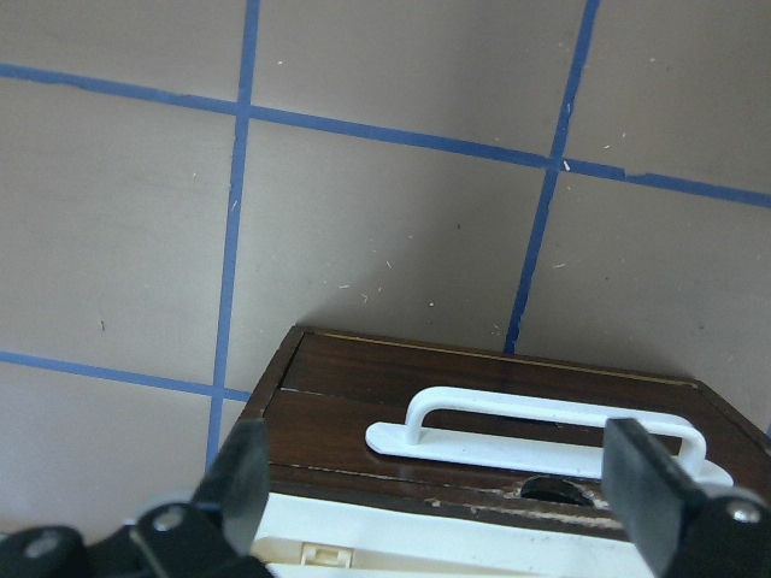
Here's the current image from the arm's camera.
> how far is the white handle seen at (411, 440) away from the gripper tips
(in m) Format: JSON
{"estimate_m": 0.161}
